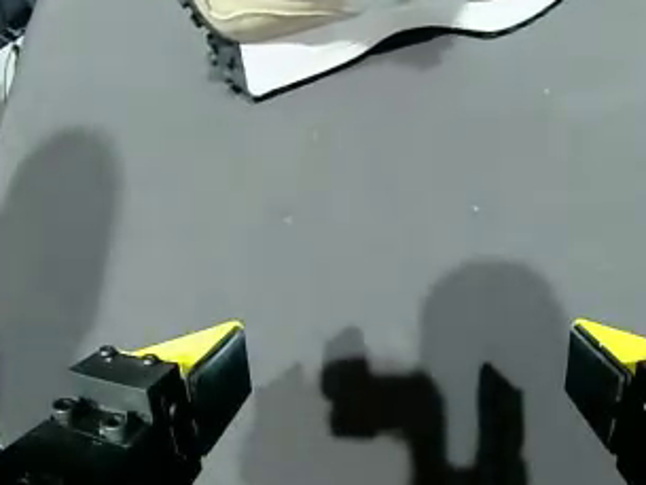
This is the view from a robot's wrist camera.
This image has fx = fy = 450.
<question>Is it the case that point (492, 242) is closer to the camera than point (320, 140)?</question>
<answer>Yes.</answer>
<question>How far does the camera sit from point (365, 272), in metres? Reply in plain English.</question>
<answer>0.226 m.</answer>
<question>What distance separates point (524, 238) from the camera, in metres? Reply in plain English.</question>
<answer>Point (524, 238) sits about 0.213 m away.</answer>
